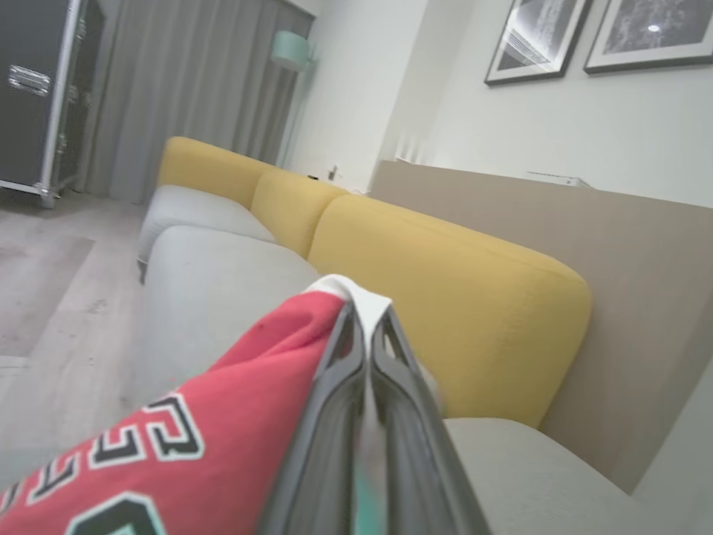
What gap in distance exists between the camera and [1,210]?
189.5 centimetres

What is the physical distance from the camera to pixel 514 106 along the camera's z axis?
1568 mm

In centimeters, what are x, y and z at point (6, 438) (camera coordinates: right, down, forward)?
(-70.4, 34.4, 69.6)

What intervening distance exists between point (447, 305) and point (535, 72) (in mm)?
1171

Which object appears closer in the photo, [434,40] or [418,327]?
[418,327]

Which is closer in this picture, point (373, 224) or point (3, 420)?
point (3, 420)

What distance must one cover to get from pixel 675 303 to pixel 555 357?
0.901 feet

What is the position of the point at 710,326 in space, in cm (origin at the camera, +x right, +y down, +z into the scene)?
(79.4, 13.1, 76.1)

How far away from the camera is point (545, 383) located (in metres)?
0.84

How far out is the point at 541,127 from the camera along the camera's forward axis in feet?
4.69

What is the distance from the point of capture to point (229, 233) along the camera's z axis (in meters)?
1.44

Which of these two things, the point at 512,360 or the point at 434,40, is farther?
the point at 434,40

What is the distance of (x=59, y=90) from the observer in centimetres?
184.6

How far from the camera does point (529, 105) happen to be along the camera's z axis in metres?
1.50

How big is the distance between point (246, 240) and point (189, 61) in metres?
2.38

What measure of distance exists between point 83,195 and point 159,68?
1147 millimetres

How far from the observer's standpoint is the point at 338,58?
264.4 cm

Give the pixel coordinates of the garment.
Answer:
[186, 446]
